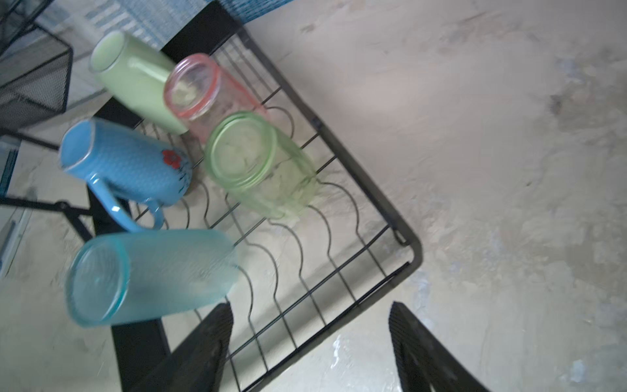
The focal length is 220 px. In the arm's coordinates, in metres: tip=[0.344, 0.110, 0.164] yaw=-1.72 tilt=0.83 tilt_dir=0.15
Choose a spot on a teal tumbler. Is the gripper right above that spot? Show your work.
Teal tumbler: pixel (150, 274)
Where the gripper would land: (354, 292)
Error right in the picture ≈ -0.136 m
Error up in the picture ≈ 0.015 m
Picture right, in the arm's axes = (cos(yaw), sin(yaw)) = (cos(-1.72), sin(-1.72)) = (-0.149, -0.989)
Picture up, in the arm's axes = (-sin(yaw), cos(yaw)) = (0.989, -0.149)
Move = error right * picture right + error up * picture up = -0.136 * (-0.149, -0.989) + 0.015 * (0.989, -0.149) = (0.035, 0.132) m
Target = tip + move = (0.344, 0.110) + (0.035, 0.132) = (0.379, 0.242) m
Length of the move = sqrt(0.035^2 + 0.132^2) = 0.137 m
Lined up (within 0.02 m)? 0.137 >= 0.02, so no
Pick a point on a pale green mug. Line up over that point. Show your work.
Pale green mug: pixel (135, 78)
Where the gripper would land: (354, 292)
Error right in the picture ≈ -0.228 m
Error up in the picture ≈ 0.218 m
Picture right, in the arm's axes = (cos(yaw), sin(yaw)) = (cos(-1.72), sin(-1.72)) = (-0.149, -0.989)
Picture up, in the arm's axes = (-sin(yaw), cos(yaw)) = (0.989, -0.149)
Move = error right * picture right + error up * picture up = -0.228 * (-0.149, -0.989) + 0.218 * (0.989, -0.149) = (0.250, 0.193) m
Target = tip + move = (0.344, 0.110) + (0.250, 0.193) = (0.594, 0.303) m
Length of the move = sqrt(0.250^2 + 0.193^2) = 0.316 m
Lined up before moving (within 0.02 m)? 0.316 >= 0.02, so no
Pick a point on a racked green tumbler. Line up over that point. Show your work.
Racked green tumbler: pixel (257, 166)
Where the gripper would land: (354, 292)
Error right in the picture ≈ -0.057 m
Error up in the picture ≈ 0.092 m
Picture right, in the arm's axes = (cos(yaw), sin(yaw)) = (cos(-1.72), sin(-1.72)) = (-0.149, -0.989)
Picture up, in the arm's axes = (-sin(yaw), cos(yaw)) = (0.989, -0.149)
Move = error right * picture right + error up * picture up = -0.057 * (-0.149, -0.989) + 0.092 * (0.989, -0.149) = (0.099, 0.043) m
Target = tip + move = (0.344, 0.110) + (0.099, 0.043) = (0.443, 0.153) m
Length of the move = sqrt(0.099^2 + 0.043^2) = 0.108 m
Lined up before moving (within 0.02 m)? 0.108 >= 0.02, so no
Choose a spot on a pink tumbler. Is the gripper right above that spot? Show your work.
Pink tumbler: pixel (203, 91)
Where the gripper would land: (354, 292)
Error right in the picture ≈ -0.123 m
Error up in the picture ≈ 0.174 m
Picture right, in the arm's axes = (cos(yaw), sin(yaw)) = (cos(-1.72), sin(-1.72)) = (-0.149, -0.989)
Picture up, in the arm's axes = (-sin(yaw), cos(yaw)) = (0.989, -0.149)
Move = error right * picture right + error up * picture up = -0.123 * (-0.149, -0.989) + 0.174 * (0.989, -0.149) = (0.190, 0.096) m
Target = tip + move = (0.344, 0.110) + (0.190, 0.096) = (0.534, 0.206) m
Length of the move = sqrt(0.190^2 + 0.096^2) = 0.213 m
Lined up (within 0.02 m)? 0.213 >= 0.02, so no
